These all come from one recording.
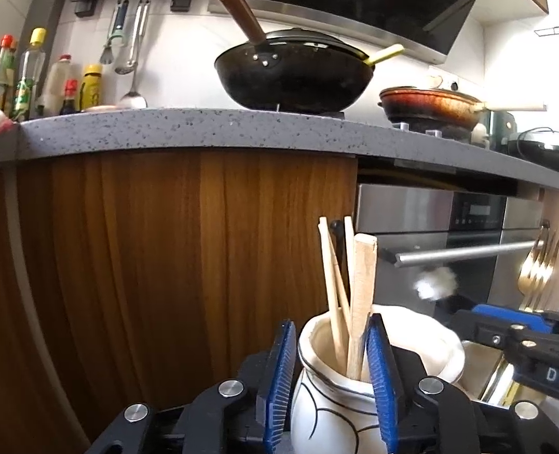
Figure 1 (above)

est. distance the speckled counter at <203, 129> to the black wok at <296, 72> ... 30 centimeters
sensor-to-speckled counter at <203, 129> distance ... 34 centimeters
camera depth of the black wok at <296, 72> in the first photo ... 55 centimeters
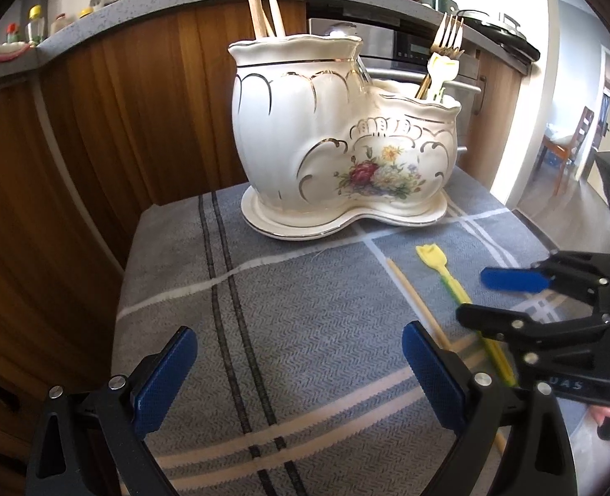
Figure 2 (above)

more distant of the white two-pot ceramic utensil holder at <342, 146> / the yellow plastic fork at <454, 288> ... the yellow plastic fork
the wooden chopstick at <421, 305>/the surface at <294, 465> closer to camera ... the surface at <294, 465>
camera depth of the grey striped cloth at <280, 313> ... 16 centimeters
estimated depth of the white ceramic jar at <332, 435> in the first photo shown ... 12 centimeters
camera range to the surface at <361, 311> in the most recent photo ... 16 centimeters
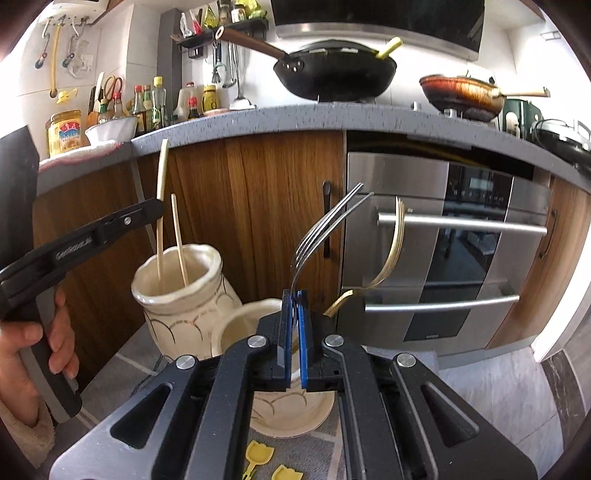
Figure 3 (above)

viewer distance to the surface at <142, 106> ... 58 centimeters
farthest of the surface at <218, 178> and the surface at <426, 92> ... the surface at <426, 92>
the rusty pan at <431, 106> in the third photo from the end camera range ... 72 centimeters
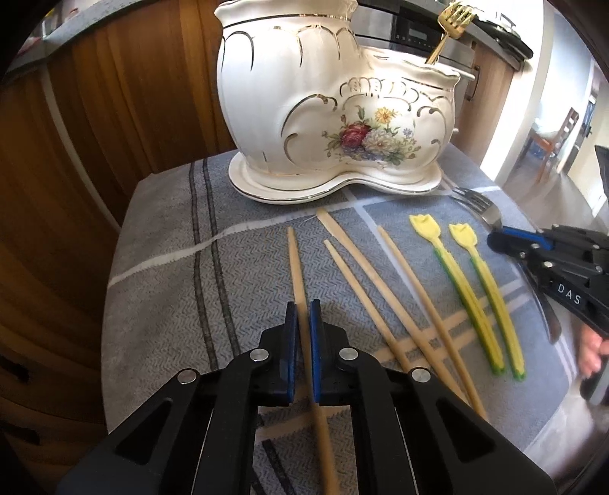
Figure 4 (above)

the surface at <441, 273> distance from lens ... 15 centimeters
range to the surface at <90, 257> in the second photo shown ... 34 centimeters
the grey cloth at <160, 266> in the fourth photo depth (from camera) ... 15 centimeters
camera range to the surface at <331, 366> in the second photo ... 14 centimeters
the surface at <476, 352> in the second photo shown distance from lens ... 13 centimeters
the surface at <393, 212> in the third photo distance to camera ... 40 centimeters
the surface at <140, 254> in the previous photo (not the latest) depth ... 47 centimeters
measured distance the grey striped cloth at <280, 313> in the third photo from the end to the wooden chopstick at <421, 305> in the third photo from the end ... 10 centimeters
